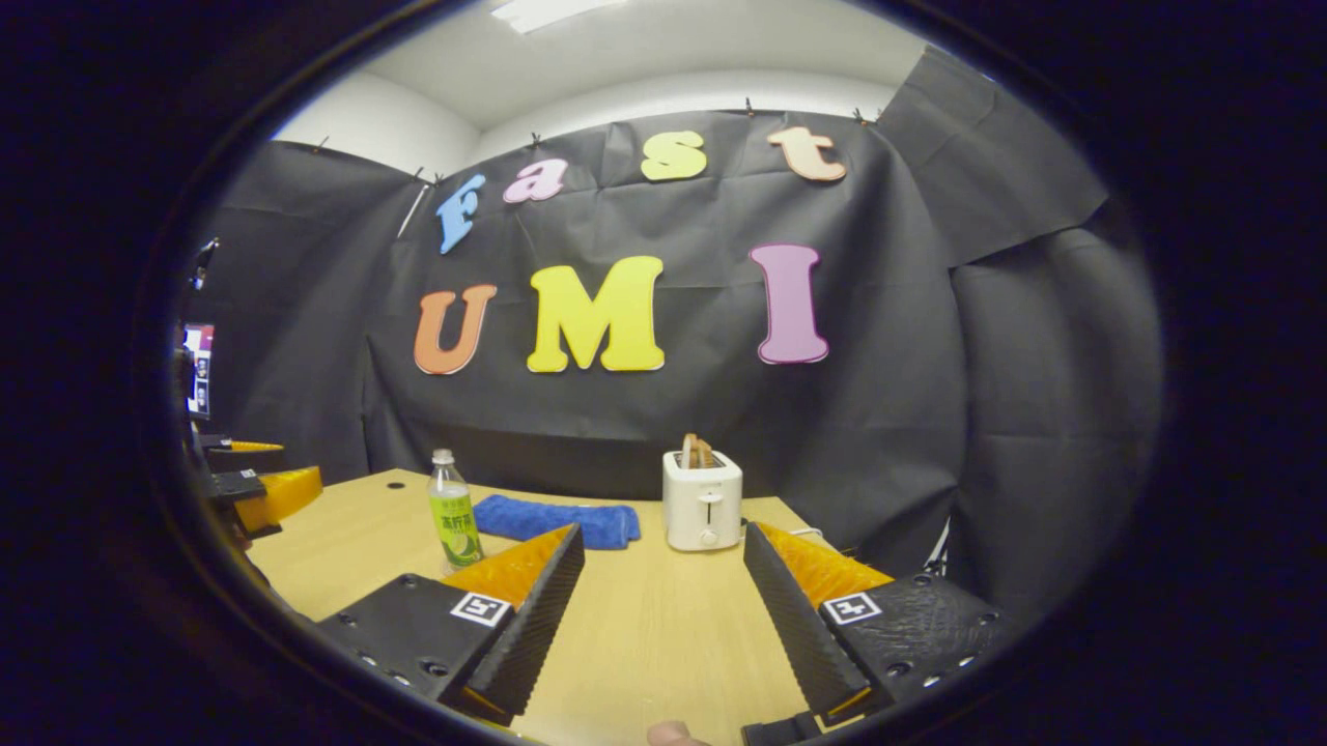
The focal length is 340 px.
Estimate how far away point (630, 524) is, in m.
0.643
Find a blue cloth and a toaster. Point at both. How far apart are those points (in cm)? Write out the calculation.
Blue cloth: pixel (518, 519), depth ~ 63.8 cm
Toaster: pixel (702, 490), depth ~ 49.9 cm
Difference across the image ~ 37.9 cm
Depth difference = 63.8 - 49.9 = 13.9 cm
Distance = sqrt(difference across the image**2 + depth difference**2) = sqrt(37.9**2 + 13.9**2) = 40.4 cm
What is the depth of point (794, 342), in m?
0.675
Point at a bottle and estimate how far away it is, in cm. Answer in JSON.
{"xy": [449, 490], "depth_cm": 37.7}
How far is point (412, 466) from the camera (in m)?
0.947
